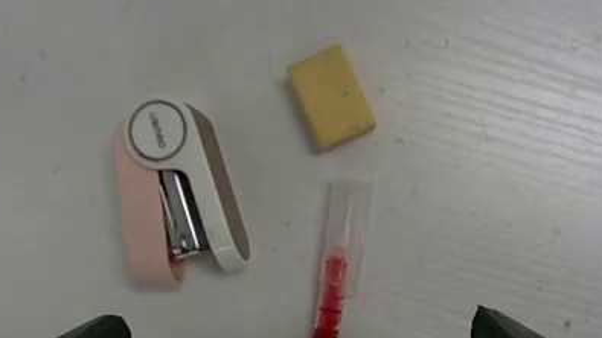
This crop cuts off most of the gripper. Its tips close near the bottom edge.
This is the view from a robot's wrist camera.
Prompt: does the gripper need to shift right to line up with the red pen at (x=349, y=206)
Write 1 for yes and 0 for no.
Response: 1

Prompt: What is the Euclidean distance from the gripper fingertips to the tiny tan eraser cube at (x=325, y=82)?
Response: 10.1 cm in a straight line.

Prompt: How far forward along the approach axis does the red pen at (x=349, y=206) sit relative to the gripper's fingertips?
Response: That'd be 7.5 cm.

